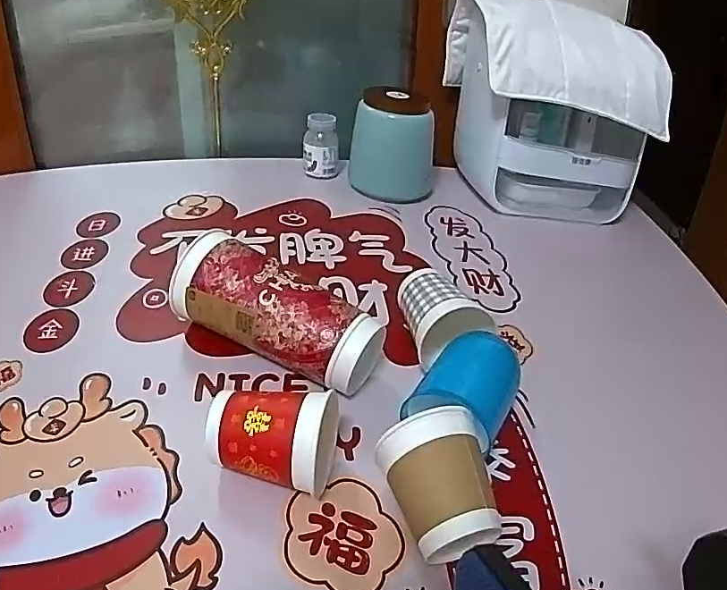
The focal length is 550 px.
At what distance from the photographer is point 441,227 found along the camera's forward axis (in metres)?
0.701

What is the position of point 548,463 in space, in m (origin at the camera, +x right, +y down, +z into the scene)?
(0.157, 0.128, 0.419)

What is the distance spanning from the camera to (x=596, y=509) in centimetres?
38.9

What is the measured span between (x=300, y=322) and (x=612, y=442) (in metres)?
0.296

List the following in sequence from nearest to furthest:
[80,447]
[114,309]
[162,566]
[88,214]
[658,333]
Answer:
[162,566] < [80,447] < [114,309] < [658,333] < [88,214]

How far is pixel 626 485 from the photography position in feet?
1.349

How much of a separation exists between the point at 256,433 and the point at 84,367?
0.198 metres

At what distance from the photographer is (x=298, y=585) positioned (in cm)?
30.7

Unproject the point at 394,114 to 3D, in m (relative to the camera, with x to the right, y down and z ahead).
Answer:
(0.048, -0.226, 0.669)

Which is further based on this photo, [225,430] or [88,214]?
[88,214]

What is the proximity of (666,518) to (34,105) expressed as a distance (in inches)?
38.47

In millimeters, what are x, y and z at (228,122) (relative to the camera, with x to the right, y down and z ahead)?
(-200, -282, 833)

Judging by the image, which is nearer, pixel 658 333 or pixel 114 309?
pixel 114 309

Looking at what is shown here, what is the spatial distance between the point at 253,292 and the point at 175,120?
516 mm

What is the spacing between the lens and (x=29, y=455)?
34.6cm

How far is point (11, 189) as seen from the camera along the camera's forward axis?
0.700 meters

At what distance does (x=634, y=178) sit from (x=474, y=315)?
1.584 feet

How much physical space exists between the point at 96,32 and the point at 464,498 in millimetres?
789

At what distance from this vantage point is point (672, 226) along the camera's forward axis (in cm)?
278.3

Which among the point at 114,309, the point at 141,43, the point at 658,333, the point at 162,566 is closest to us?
the point at 162,566

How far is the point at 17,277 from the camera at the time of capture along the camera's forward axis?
0.524 m

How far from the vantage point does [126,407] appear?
15.76 inches

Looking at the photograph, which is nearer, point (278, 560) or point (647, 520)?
point (278, 560)
